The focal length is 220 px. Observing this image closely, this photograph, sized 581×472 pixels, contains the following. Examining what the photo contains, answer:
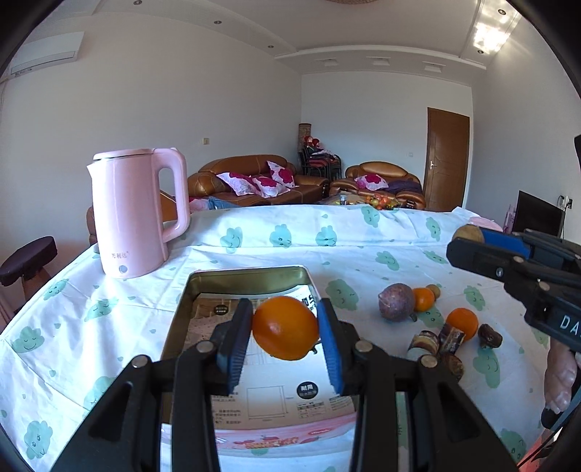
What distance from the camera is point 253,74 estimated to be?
270.2cm

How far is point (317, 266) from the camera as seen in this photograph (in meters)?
0.370

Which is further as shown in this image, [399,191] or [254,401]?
[399,191]

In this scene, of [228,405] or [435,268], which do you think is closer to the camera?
[228,405]

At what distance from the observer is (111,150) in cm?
145.2

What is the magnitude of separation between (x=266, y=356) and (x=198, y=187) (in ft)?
7.675

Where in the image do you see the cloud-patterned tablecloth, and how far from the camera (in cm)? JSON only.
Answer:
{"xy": [276, 236], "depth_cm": 44.4}

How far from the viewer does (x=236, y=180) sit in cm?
227.0

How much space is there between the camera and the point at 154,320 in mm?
236

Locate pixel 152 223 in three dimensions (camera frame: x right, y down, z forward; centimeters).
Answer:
(-22.9, -4.4, 33.6)

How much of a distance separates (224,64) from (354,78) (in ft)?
8.601

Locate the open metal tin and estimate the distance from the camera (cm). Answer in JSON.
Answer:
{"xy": [247, 276], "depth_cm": 28.3}

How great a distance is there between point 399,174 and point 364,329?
150.86 inches

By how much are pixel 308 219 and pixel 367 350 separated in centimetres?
39.7

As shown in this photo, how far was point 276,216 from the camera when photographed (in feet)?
1.493

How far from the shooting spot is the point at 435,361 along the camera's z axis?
6.1cm

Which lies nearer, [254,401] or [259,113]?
[254,401]

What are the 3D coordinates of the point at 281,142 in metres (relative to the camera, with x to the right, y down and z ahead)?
(-0.050, -1.944, 3.742)

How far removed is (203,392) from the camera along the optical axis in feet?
0.179

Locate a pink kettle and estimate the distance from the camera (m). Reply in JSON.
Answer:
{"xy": [136, 212], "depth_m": 0.305}

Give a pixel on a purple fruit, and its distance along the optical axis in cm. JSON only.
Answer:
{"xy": [397, 302], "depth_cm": 22.7}
